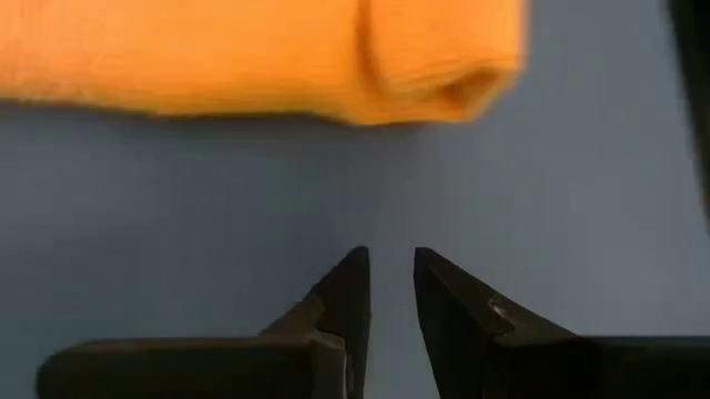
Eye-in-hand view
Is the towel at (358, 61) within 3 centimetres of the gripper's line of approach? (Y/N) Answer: N
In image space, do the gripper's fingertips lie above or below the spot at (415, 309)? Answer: above
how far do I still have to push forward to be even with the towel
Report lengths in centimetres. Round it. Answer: 2 centimetres
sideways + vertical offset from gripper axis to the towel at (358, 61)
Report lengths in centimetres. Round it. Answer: left 1 centimetre, up 6 centimetres
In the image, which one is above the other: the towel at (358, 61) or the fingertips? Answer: the towel at (358, 61)
